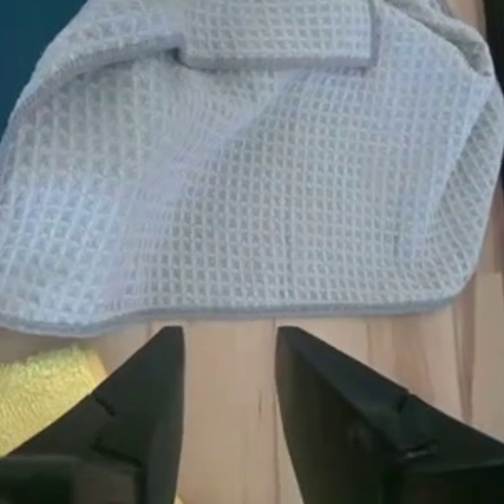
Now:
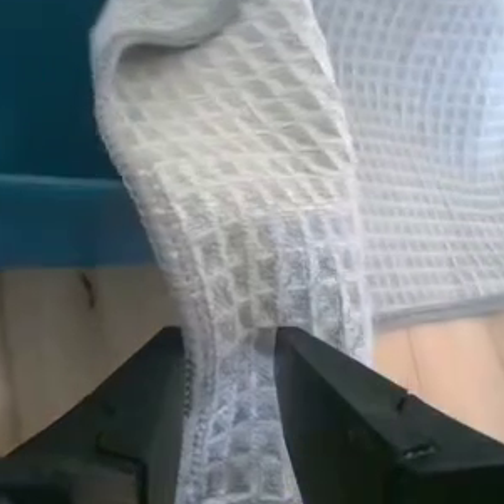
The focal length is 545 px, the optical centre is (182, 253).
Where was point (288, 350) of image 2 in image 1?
on the gripper
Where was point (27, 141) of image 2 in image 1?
hidden
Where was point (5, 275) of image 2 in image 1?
out of view
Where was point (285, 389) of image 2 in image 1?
on the gripper
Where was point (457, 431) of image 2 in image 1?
on the gripper
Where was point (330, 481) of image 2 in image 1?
on the gripper
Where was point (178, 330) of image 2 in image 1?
on the gripper
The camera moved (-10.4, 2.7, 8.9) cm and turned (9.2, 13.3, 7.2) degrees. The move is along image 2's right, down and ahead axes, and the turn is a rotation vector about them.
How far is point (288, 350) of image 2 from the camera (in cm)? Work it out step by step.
Match in image 1: it moves with the camera, so can't triangulate
Depth ≈ 9.5 cm
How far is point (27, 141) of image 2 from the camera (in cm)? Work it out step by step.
Match in image 1: hidden, so can't triangulate
Depth ≈ 16.4 cm
